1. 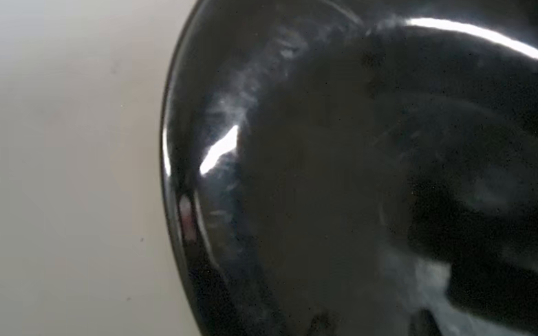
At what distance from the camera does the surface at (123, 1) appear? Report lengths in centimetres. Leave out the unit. 10.3
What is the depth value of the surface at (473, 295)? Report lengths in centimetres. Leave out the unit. 8.6
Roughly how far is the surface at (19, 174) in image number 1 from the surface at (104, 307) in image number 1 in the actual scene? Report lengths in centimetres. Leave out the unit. 3.9
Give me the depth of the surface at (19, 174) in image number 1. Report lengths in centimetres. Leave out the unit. 13.6
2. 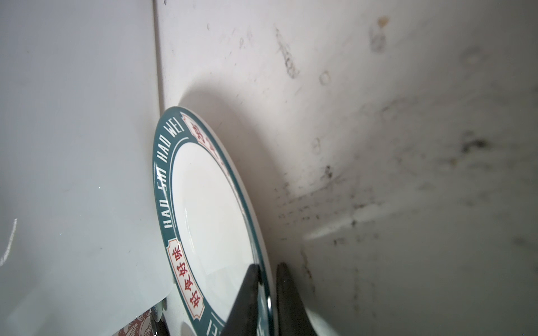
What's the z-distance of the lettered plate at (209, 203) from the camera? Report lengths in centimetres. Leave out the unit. 13.7
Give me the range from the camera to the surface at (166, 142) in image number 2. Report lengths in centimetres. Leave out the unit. 15.6
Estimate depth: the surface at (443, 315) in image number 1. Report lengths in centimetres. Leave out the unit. 9.3
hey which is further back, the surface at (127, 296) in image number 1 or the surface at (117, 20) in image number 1 surface at (127, 296) in image number 1
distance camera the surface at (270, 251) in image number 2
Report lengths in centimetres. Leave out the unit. 10.1
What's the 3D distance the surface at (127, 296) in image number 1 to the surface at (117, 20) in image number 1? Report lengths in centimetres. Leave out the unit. 7.4
